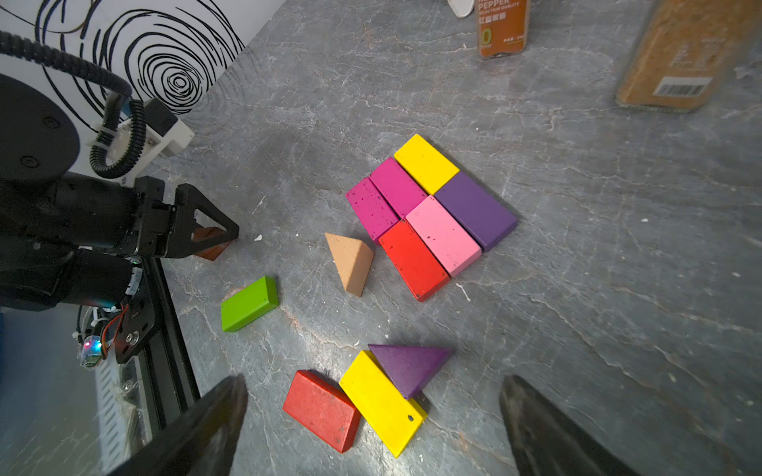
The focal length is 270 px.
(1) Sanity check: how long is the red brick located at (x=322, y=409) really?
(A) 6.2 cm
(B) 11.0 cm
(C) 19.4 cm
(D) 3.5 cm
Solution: A
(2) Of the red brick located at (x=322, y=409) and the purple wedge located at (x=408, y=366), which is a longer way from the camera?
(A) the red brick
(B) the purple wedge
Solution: A
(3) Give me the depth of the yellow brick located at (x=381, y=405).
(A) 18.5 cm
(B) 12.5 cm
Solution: A
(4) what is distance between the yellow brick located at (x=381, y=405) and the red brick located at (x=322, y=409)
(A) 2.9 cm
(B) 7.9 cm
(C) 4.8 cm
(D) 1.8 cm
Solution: C
